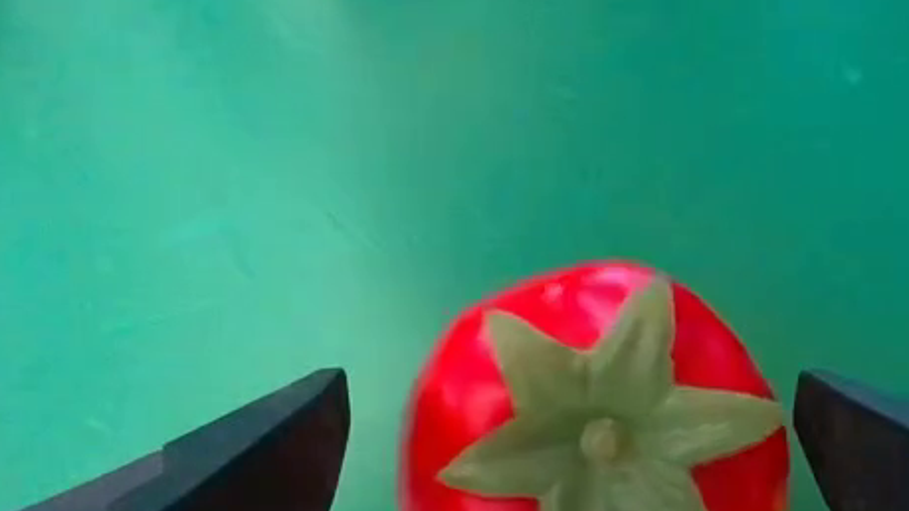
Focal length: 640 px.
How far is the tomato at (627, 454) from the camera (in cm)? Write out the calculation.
Actual size ≈ 6.0 cm
Endpoints: (401, 454), (787, 454)
Size in the image = 787 − 401 = 386 px
Depth = focal length × actual size ÷ size in the image = 640 × 6.0 ÷ 386 = 9.9 cm
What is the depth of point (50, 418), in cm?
15.5
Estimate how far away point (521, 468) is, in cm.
9.1
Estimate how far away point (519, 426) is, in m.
0.092
